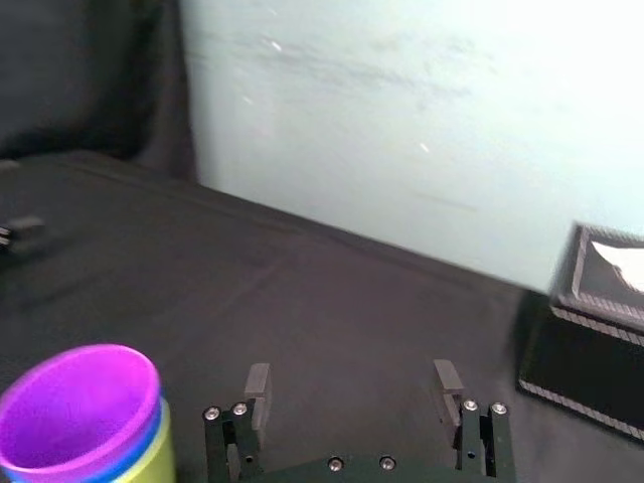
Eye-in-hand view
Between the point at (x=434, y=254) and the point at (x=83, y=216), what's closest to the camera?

The point at (x=83, y=216).

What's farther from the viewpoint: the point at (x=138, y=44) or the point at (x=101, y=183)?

The point at (x=138, y=44).

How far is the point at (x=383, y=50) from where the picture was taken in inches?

About 26 in.

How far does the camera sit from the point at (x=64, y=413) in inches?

About 8 in.

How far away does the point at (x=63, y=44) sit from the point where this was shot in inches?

About 26 in.

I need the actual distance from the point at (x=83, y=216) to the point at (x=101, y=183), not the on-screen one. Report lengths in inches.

About 5 in.

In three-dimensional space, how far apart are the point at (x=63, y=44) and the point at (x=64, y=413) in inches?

About 28 in.

